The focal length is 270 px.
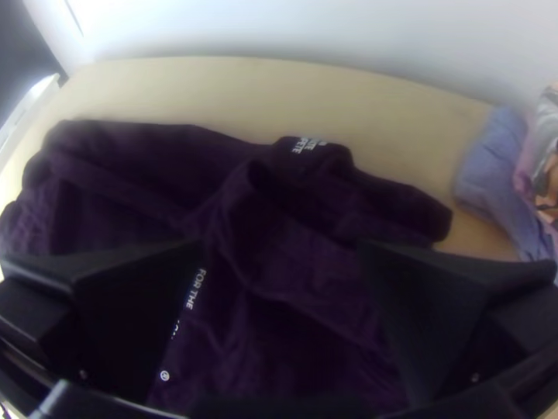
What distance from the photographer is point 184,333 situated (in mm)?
192

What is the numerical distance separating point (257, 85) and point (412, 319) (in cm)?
33.2

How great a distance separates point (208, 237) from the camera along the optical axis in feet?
0.631

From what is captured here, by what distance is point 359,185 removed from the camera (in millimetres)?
201

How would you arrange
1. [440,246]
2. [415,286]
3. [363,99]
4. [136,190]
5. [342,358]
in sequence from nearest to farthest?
[415,286] → [342,358] → [440,246] → [136,190] → [363,99]

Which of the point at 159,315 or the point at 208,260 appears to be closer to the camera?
the point at 159,315

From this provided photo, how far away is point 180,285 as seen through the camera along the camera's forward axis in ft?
0.296

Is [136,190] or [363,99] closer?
[136,190]

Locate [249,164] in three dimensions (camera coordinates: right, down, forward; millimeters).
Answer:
(-20, -30, 177)

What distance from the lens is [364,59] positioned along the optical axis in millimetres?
469

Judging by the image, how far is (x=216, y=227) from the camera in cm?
17.7

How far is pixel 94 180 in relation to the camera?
0.860ft

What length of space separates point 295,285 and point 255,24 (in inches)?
22.28

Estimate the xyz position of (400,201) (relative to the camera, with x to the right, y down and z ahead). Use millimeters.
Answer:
(96, -5, 197)

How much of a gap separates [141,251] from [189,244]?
0.93 inches

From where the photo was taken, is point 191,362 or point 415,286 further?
point 191,362

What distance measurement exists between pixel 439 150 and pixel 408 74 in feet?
1.035

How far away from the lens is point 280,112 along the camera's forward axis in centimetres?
29.8

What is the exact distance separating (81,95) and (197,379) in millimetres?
586

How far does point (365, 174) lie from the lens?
0.218 meters

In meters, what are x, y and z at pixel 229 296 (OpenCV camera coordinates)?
(-0.039, 0.069, 0.199)

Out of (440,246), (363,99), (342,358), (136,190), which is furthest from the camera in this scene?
(363,99)

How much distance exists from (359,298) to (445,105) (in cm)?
26.5
